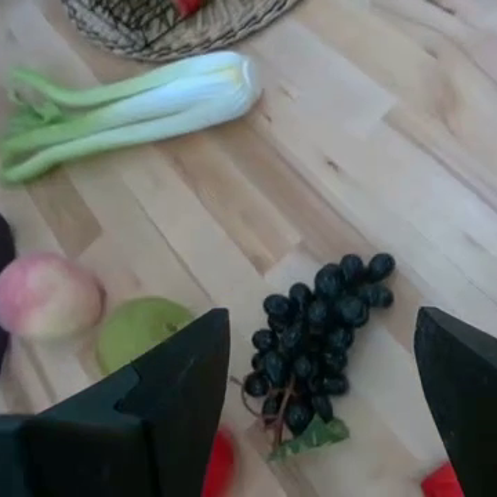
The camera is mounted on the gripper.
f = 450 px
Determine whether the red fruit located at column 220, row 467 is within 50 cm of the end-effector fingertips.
Yes
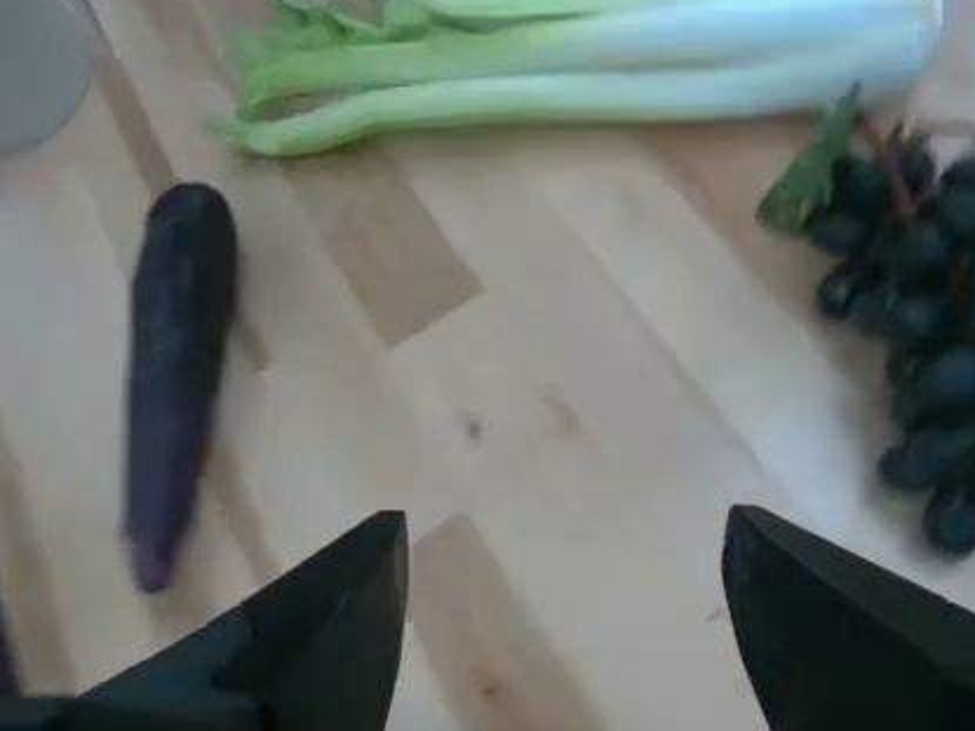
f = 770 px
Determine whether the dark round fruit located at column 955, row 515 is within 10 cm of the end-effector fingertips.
No
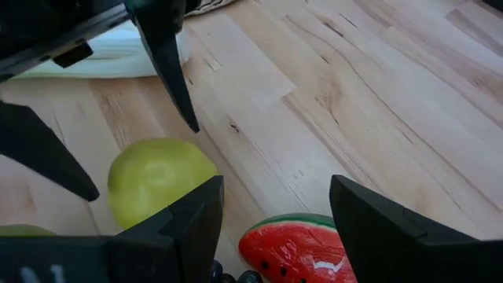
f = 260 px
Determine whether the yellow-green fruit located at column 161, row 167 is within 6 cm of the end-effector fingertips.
No
